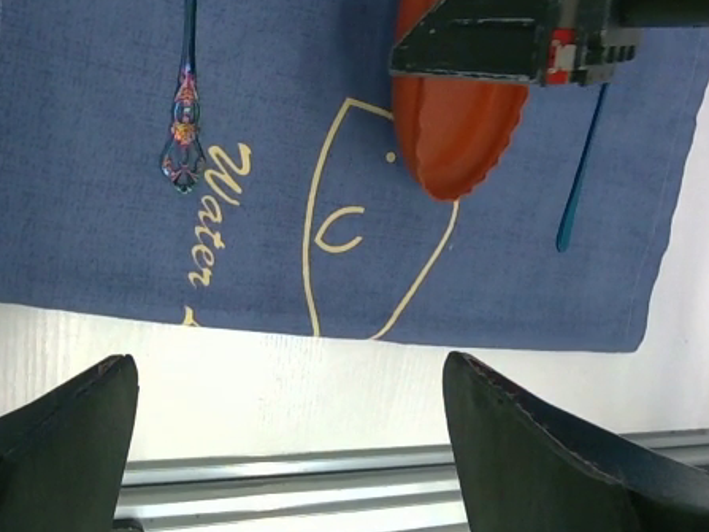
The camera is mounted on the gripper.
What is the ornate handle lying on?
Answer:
the blue cloth
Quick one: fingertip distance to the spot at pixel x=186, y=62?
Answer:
9.5 inches.
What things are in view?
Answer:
A blue cloth with yellow print, a reddish-orange dish, an ornate shiny handle, a thin teal handle, and dark robot parts.
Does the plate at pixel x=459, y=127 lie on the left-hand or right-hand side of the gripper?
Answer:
Right.
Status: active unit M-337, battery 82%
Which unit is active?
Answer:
M-337
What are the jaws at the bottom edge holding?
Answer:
nothing
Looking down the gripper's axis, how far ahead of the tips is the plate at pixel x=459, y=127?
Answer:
9.1 inches.
